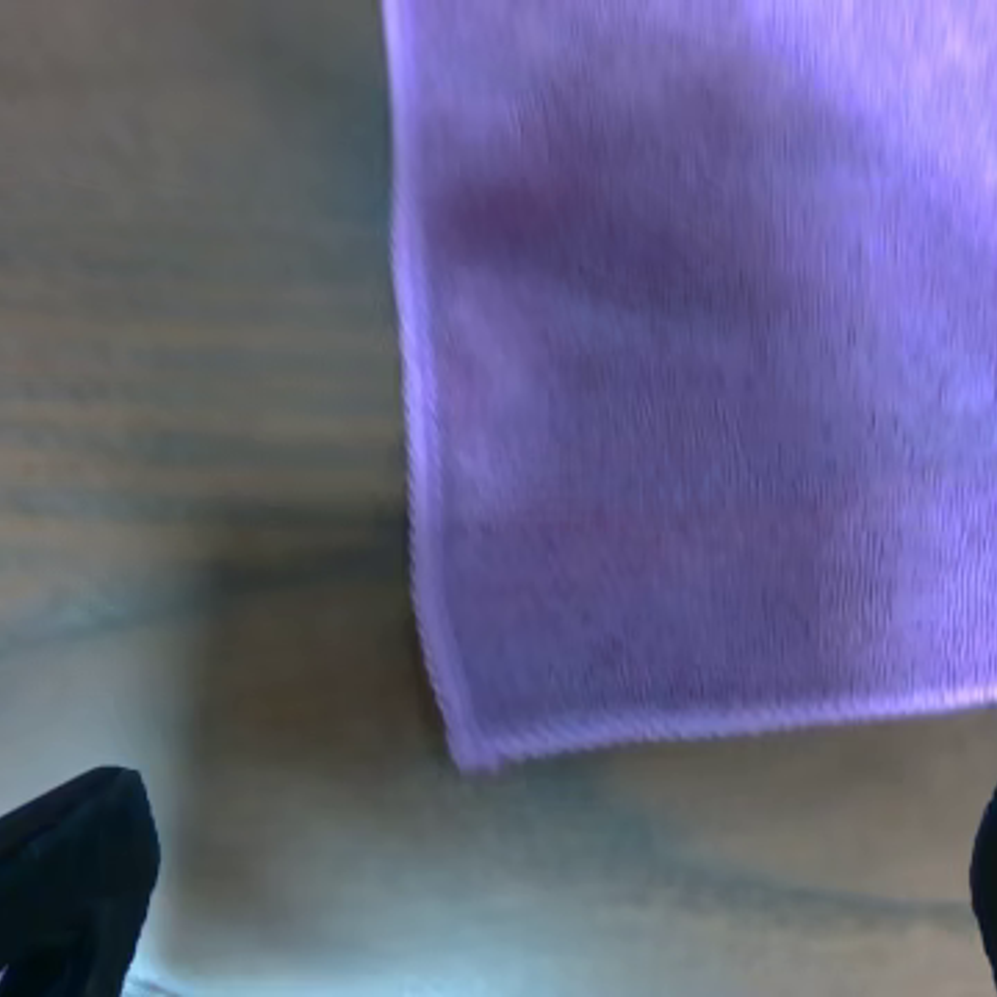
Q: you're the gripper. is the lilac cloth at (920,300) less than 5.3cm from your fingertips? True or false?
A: false
